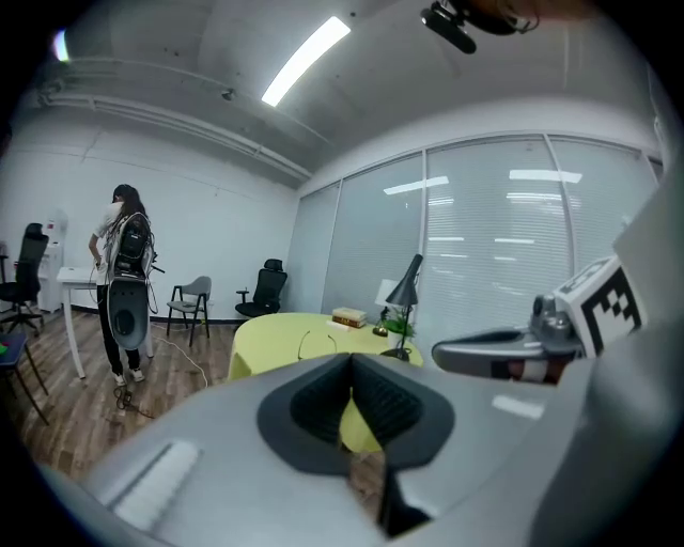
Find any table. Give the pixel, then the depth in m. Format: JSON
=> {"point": [266, 339], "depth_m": 0.70}
